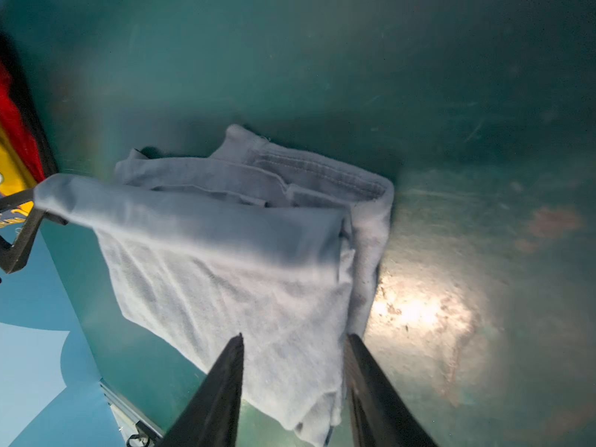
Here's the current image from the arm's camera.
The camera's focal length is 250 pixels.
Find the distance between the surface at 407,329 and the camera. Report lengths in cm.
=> Roughly 15.7 centimetres from the viewpoint.
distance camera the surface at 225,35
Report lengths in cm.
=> That's 15.2 centimetres.
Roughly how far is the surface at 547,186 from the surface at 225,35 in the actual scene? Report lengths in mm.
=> Roughly 182 millimetres.
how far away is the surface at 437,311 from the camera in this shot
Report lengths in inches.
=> Around 5.7 inches.
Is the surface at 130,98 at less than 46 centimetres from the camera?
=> yes
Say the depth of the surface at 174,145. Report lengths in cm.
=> Around 21.2 centimetres.
